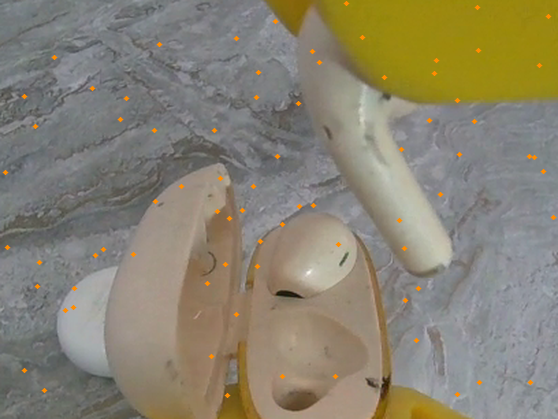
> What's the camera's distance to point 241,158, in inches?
12in
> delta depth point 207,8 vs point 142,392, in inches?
14in
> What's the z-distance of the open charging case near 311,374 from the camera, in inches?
3in
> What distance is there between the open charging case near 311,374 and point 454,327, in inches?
7in
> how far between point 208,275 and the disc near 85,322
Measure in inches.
6in
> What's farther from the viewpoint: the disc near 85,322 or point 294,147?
point 294,147
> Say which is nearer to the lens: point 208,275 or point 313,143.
point 208,275
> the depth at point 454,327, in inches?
10in
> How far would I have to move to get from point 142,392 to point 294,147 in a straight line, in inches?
10in
